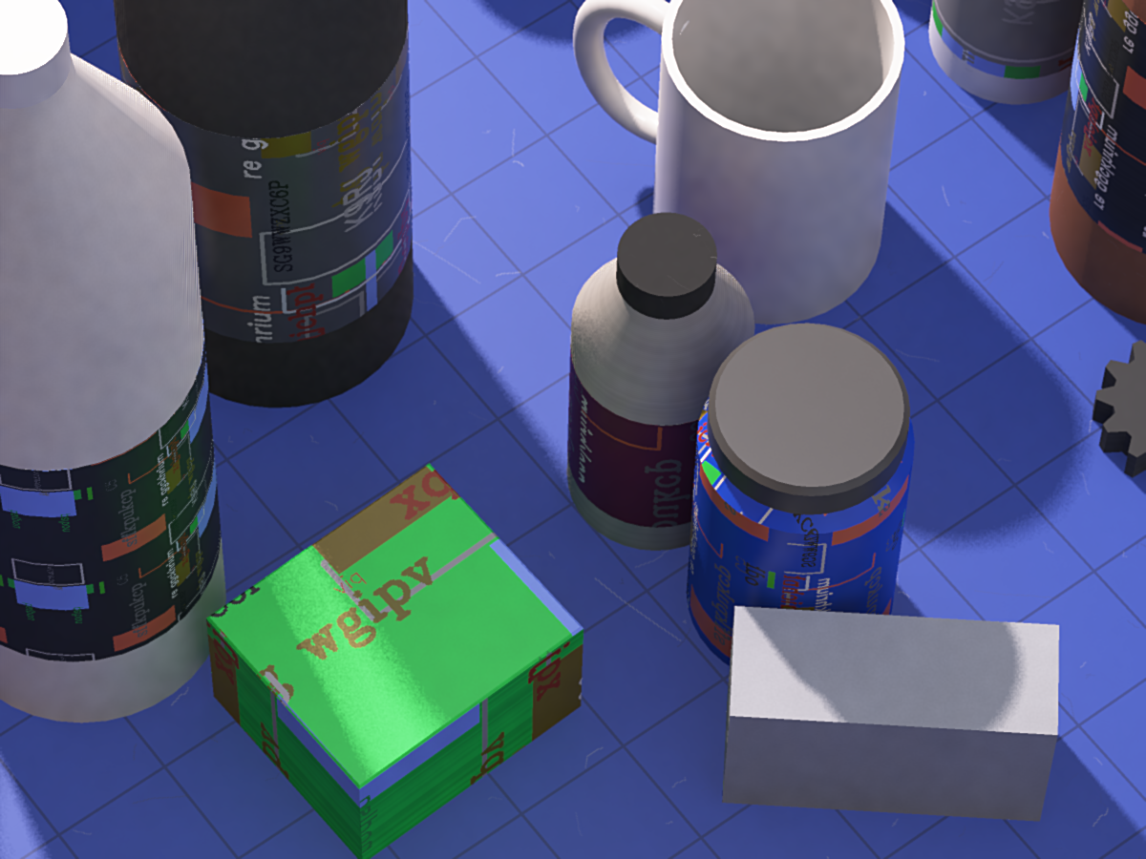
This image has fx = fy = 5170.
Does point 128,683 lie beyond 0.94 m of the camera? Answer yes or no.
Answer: Yes.
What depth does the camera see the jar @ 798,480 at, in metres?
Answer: ~1.52 m.
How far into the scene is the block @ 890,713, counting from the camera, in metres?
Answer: ~1.55 m.
